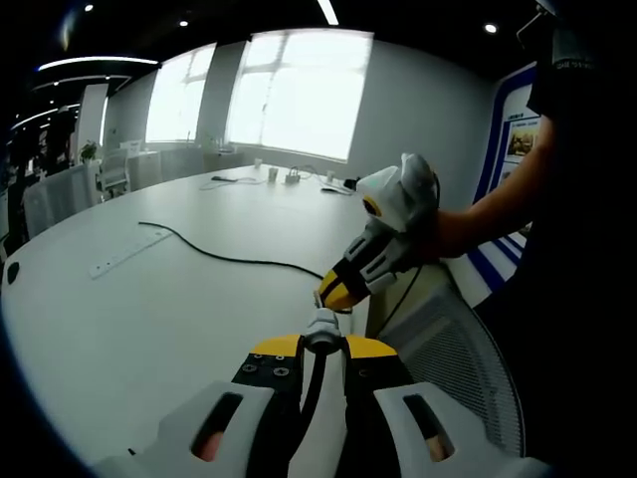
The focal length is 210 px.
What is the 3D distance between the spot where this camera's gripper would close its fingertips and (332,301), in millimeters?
124

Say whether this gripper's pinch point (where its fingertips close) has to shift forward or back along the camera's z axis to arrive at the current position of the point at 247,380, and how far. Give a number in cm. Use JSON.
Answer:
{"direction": "back", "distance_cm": 5.1}

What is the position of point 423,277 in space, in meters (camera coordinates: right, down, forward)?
(1.160, 0.410, 2.188)

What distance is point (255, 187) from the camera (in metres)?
1.152

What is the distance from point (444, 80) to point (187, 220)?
2674 millimetres

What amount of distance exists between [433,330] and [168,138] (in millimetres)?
4514

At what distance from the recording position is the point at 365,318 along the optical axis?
39.8 centimetres

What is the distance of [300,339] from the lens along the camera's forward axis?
0.339 ft

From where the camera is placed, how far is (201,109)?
97.52 inches

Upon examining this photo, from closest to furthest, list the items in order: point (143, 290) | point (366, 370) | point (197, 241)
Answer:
point (366, 370) < point (143, 290) < point (197, 241)

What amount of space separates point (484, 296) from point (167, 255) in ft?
7.043

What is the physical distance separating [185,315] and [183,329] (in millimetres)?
33

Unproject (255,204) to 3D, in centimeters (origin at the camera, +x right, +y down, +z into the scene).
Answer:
(-29.1, -16.0, 88.0)

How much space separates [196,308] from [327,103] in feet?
8.229

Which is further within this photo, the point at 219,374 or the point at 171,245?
the point at 171,245

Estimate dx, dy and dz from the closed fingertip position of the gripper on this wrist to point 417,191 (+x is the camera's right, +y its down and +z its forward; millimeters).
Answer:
(88, -106, 68)

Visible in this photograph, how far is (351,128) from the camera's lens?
215.5cm

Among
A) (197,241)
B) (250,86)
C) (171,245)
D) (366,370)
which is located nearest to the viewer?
(366,370)

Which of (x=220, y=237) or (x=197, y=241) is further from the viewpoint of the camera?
(x=220, y=237)

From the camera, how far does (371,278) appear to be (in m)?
0.223

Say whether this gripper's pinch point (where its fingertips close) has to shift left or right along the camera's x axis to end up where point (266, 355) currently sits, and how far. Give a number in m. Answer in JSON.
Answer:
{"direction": "left", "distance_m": 0.029}

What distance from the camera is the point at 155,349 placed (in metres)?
0.218

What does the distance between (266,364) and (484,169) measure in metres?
2.341

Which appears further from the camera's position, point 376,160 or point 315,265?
point 376,160

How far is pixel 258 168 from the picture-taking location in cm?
179.7

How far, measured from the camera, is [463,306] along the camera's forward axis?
222 millimetres

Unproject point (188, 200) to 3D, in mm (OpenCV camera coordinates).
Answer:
(-586, -179, 783)
